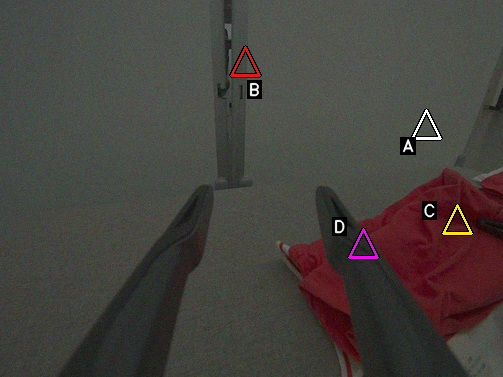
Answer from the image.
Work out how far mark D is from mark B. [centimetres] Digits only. 64.0
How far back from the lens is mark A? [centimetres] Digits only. 87.4
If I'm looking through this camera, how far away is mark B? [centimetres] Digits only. 62.4
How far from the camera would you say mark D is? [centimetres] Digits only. 7.9
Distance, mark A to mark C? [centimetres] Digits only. 79.3
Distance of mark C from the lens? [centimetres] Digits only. 24.7
